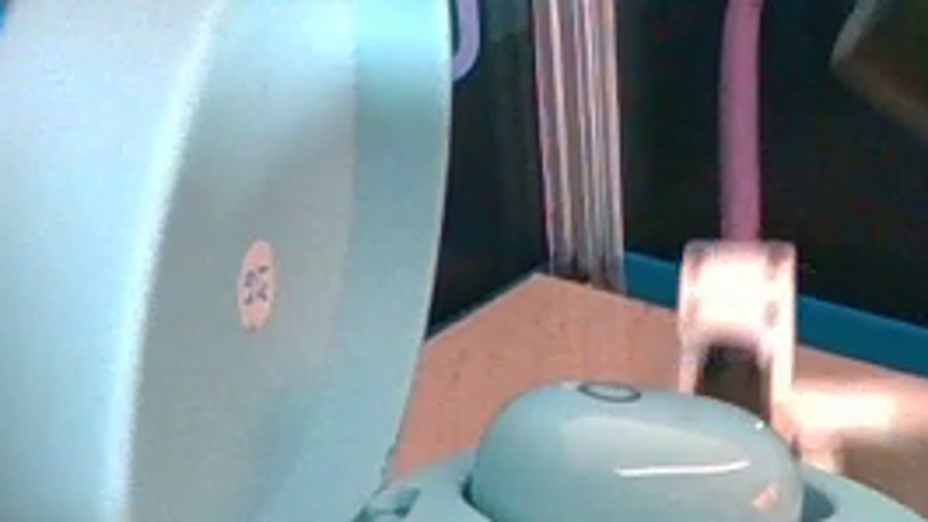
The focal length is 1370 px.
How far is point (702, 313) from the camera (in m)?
0.24
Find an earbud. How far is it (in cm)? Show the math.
Location: (614, 478)
Endpoints: (474, 474), (800, 474)
Apparent size = 800 - 474 = 326 px
Physical size ≈ 1.9 cm
Distance from the camera = focal length × physical size / apparent size = 1370 × 1.9 / 326 = 8.0 cm
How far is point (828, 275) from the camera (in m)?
0.86
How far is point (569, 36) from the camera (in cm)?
87.2
